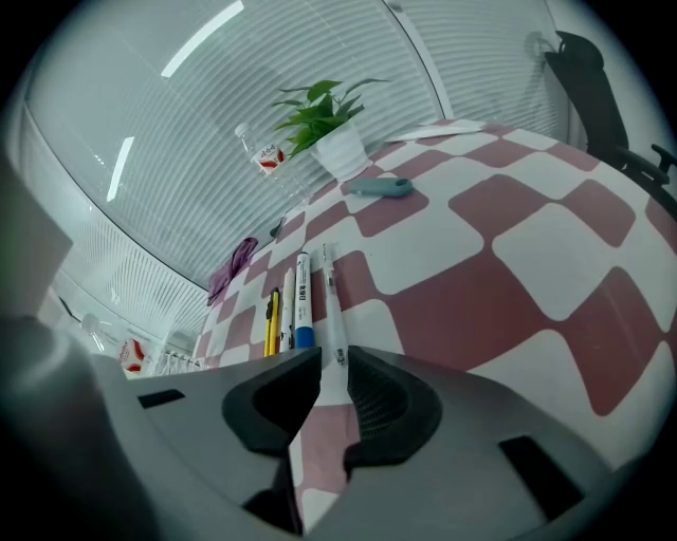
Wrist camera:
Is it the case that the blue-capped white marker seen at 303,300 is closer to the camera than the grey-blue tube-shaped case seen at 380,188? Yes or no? Yes
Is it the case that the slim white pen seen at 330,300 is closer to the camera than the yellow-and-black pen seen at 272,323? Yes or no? Yes
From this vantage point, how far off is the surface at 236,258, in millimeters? 386 mm
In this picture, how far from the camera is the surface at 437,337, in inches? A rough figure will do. 3 in
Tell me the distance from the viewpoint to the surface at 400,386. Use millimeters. 58 mm
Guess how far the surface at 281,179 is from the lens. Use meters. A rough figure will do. 0.31 m
